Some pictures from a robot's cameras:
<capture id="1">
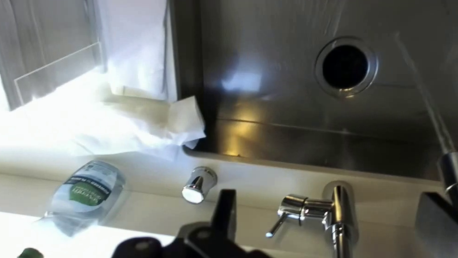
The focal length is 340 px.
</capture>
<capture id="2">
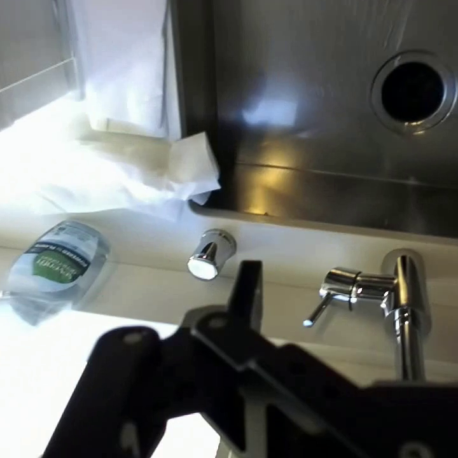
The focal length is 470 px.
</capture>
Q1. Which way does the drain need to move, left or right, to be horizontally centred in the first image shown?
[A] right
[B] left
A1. [B]

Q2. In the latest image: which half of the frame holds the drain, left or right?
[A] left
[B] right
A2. [B]

